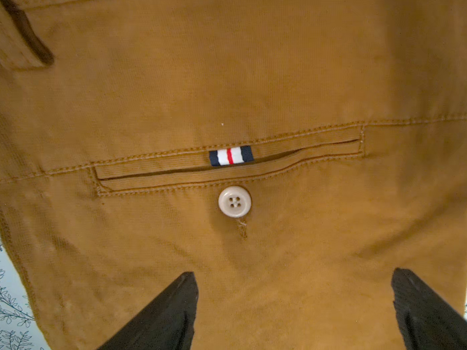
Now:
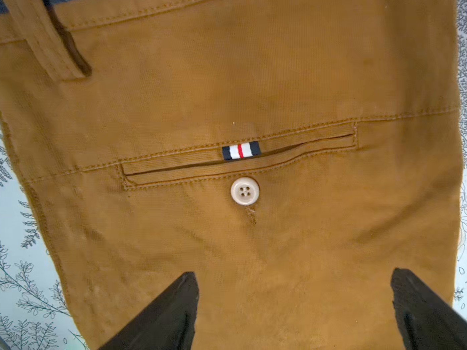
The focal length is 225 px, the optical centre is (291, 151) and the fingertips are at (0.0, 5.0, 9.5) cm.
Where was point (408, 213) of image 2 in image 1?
[418, 228]
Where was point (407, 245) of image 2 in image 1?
[415, 263]
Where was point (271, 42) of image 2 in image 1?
[266, 30]
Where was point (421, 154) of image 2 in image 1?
[436, 163]
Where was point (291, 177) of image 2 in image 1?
[288, 186]
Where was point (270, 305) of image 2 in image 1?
[262, 323]
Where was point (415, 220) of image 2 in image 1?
[426, 235]
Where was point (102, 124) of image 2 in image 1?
[69, 122]
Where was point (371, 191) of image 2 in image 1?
[377, 203]
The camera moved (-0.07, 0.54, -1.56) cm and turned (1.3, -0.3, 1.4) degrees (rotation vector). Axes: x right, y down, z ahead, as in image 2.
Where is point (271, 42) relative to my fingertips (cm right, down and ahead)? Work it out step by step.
Same point in image 1: (266, 30)
Lens distortion: small
Without the rotation = (266, 30) rotated by (-1.3, 0.3, -1.4) degrees = (265, 37)
Disparity in x = 265 - 271 = -6 px, too small to triangulate
Estimated depth ≈ 11.6 cm
Right of the camera ≈ -1.0 cm
Down from the camera ≈ -5.3 cm
From the fingertips = (right, down, depth) - fingertips = (-1.0, -5.3, 11.6) - (0.0, 5.0, 9.5) = (-1.0, -10.3, 2.1) cm
Would the fingertips close on that exact spot? no
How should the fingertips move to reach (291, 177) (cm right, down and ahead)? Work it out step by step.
Same point in image 1: (288, 186)
Lens distortion: small
Without the rotation = (288, 186) rotated by (-1.3, 0.3, -1.4) degrees = (290, 191)
Disparity in y = 191 - 177 = 14 px
Pixels from centre = 191 - 151 = 40 px
Depth = (focal length × move down - pixels from centre × move ahead) / disparity = (225 × 0.54 - 40 × (-1.56)) / 14 = (121.5 - (-62.4)) / 14 = 183.9 / 14 = 13.1 cm
Right of the camera ≈ 0.1 cm
Down from the camera ≈ 1.4 cm
From the fingertips = (right, down, depth) - fingertips = (0.1, 1.4, 13.1) - (0.0, 5.0, 9.5) = (0.1, -3.6, 3.6) cm
Would the fingertips close on that exact spot? no
